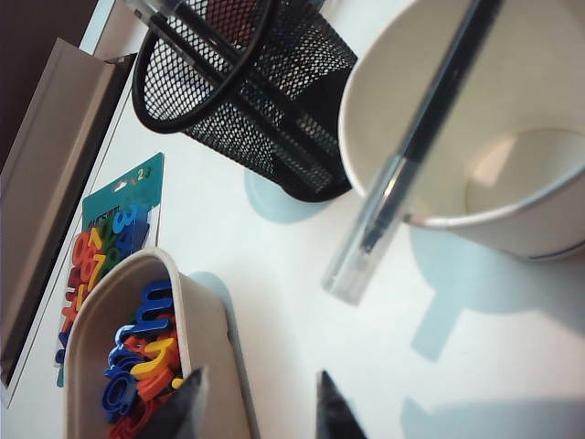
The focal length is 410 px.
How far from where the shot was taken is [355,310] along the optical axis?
0.199 meters

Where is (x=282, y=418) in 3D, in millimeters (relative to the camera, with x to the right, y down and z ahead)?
(-9, 98, 206)

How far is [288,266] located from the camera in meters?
0.233

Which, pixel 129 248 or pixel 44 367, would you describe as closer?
pixel 129 248

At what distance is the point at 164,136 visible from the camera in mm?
367

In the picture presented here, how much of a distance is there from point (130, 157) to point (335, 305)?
279mm

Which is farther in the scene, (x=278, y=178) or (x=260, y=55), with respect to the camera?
(x=278, y=178)

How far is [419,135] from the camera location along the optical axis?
0.096m

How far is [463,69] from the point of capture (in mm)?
97

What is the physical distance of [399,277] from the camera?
7.44 inches

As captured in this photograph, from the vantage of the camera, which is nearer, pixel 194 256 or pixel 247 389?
pixel 247 389

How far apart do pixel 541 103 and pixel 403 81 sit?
0.059 m

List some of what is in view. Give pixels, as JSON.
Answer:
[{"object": "black wire-mesh pen container", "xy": [245, 87]}]

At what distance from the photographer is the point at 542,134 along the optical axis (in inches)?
6.42

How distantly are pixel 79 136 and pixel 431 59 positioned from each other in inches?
19.04

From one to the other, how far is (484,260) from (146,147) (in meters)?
0.313

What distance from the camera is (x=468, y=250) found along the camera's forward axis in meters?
0.173

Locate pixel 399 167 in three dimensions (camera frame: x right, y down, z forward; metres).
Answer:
(0.023, -0.012, 0.095)
